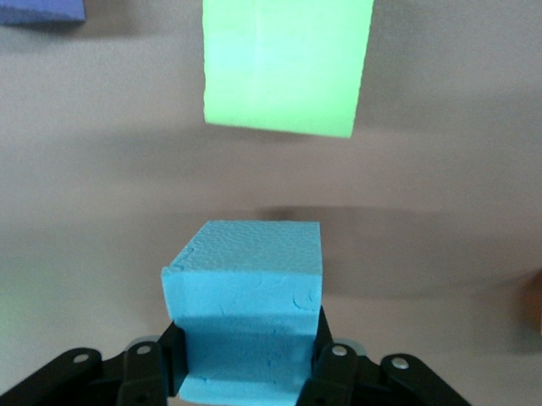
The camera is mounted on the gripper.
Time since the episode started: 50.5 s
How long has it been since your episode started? It has been 50.5 s since the episode started.
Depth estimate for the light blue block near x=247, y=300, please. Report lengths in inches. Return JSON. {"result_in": 4.6}
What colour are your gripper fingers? Black
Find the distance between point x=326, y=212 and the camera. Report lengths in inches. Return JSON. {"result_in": 8.1}
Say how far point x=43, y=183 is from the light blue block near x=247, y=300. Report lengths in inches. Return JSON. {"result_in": 7.4}
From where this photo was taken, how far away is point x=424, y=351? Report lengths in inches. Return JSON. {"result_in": 9.6}
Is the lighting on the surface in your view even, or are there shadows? The lighting is uneven, with soft shadows across the surface.
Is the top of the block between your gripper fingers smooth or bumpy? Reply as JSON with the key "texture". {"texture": "bumpy"}
